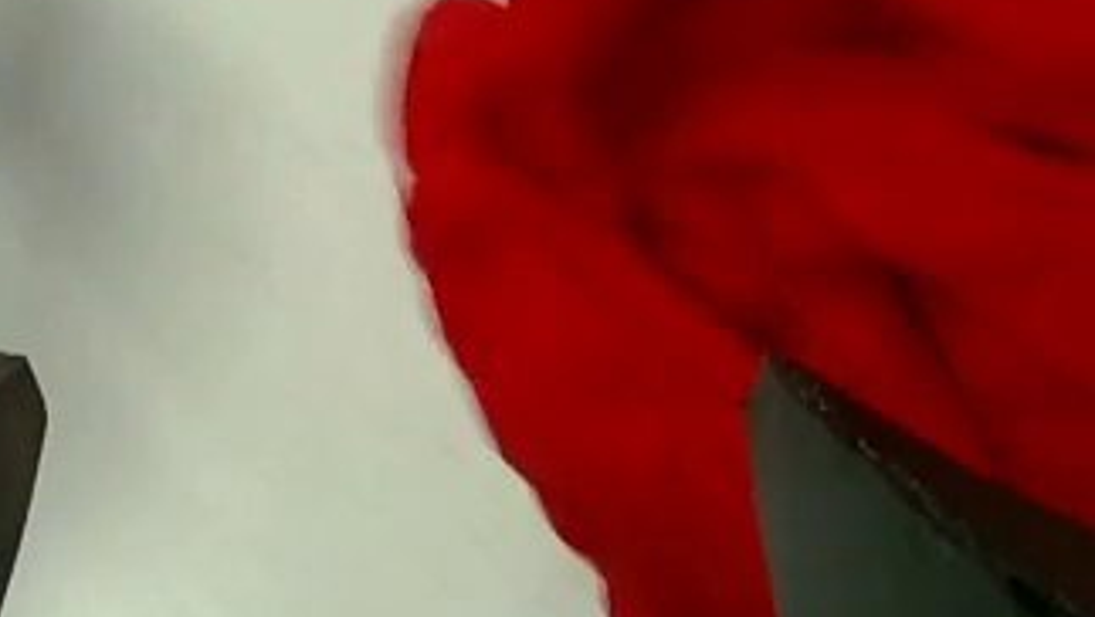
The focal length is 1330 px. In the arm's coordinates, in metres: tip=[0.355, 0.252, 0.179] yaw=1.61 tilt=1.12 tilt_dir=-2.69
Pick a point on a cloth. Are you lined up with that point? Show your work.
Cloth: at (1001, 32)
Where the gripper would land if lowered straight down: (910, 378)
Error right in the picture ≈ 0.048 m
Error up in the picture ≈ 0.047 m
Picture right, in the arm's axes = (cos(yaw), sin(yaw)) = (cos(1.61), sin(1.61)) = (-0.039, 0.999)
Picture up, in the arm's axes = (-sin(yaw), cos(yaw)) = (-0.999, -0.039)
Move = error right × picture right + error up × picture up = 0.048 × (-0.039, 0.999) + 0.047 × (-0.999, -0.039) = (-0.049, 0.046) m
New position = tip + move = (0.355, 0.252) + (-0.049, 0.046) = (0.306, 0.298) m
Distance to move = √((-0.049)² + 0.046²) = 0.067 m
Lined up (within 0.02 m)? 0.067 ≥ 0.02, so no
